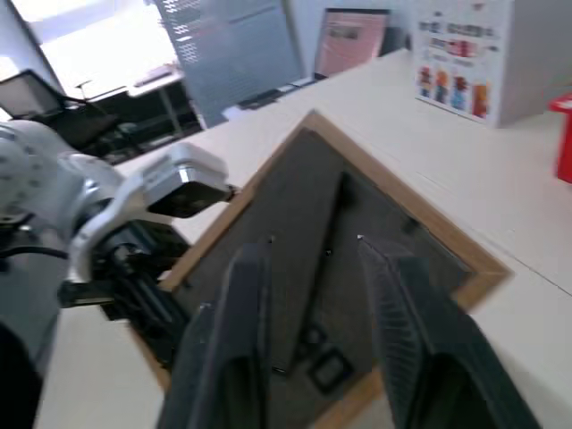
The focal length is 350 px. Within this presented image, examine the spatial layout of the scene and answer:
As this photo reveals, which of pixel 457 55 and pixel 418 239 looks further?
pixel 457 55

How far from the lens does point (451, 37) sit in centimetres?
46.0

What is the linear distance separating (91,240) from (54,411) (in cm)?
17.4

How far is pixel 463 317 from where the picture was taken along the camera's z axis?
2.54 inches

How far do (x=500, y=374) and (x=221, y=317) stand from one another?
48mm

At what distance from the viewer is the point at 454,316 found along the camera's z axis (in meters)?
0.065

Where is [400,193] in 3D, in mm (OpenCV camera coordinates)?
(52, -9, 154)

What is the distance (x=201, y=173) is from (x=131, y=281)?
76 mm

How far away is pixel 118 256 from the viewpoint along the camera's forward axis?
213 mm

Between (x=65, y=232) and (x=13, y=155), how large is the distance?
0.062 m

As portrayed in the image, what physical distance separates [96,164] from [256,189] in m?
0.157

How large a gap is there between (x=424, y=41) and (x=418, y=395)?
1.835ft

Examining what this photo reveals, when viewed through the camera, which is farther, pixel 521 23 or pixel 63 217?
pixel 521 23

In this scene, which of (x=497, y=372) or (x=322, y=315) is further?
(x=322, y=315)

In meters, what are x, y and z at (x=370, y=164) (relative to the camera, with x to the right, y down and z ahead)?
(0.042, -0.024, 0.165)

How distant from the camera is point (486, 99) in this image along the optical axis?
440mm

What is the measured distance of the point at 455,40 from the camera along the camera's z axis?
45.7cm

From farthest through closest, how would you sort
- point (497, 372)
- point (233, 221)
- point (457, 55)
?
point (457, 55) → point (233, 221) → point (497, 372)

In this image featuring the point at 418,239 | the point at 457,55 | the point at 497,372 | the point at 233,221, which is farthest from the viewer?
the point at 457,55

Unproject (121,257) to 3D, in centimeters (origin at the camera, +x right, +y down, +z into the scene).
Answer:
(-9.7, 2.6, 21.2)

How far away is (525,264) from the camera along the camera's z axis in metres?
0.271

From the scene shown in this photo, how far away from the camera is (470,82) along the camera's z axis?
17.92 inches

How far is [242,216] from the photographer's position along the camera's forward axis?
0.196 meters
